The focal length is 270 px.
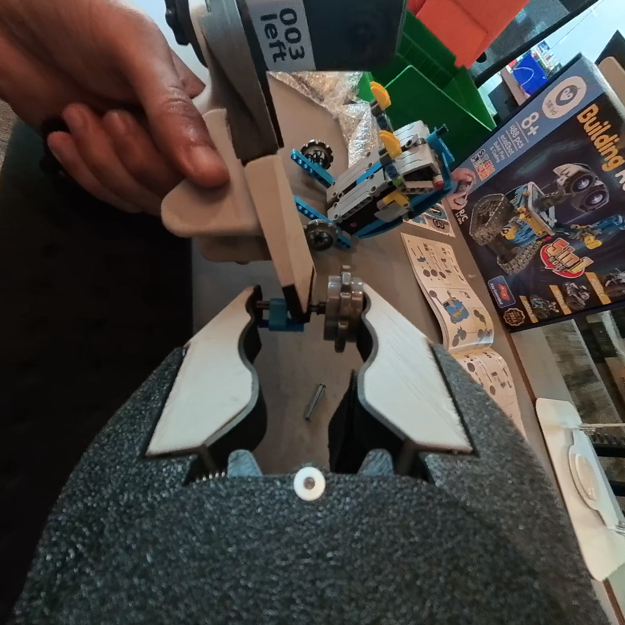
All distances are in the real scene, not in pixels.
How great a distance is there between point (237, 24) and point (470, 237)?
0.517 metres

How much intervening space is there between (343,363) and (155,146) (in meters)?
0.208

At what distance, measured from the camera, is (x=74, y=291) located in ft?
0.477

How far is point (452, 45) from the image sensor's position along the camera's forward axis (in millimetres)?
536

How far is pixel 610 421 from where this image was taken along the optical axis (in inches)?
99.00

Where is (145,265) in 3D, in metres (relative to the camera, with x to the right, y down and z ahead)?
(-0.107, -0.031, 0.171)

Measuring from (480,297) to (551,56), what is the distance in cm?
401.3

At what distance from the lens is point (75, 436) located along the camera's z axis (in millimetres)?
126

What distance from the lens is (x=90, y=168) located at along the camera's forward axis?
0.445 ft

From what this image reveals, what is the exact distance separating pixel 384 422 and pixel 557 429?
1.784 feet

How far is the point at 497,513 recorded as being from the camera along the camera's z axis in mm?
50

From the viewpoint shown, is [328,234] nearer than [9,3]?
No

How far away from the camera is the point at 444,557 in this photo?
42 mm

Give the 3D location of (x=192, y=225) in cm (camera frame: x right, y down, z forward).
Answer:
(-5.1, -3.8, 11.4)

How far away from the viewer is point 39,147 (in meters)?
0.161

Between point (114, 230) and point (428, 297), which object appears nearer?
point (114, 230)

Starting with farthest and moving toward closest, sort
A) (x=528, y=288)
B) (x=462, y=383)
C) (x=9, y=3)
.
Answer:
(x=528, y=288) → (x=9, y=3) → (x=462, y=383)

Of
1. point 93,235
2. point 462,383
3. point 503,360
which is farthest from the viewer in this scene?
point 503,360

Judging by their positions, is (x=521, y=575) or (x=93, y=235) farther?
(x=93, y=235)

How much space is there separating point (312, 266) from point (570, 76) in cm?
51.7

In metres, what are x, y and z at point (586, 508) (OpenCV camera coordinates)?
(0.398, 0.285, 0.385)

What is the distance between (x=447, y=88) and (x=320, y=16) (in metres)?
0.631

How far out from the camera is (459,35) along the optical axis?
524 mm
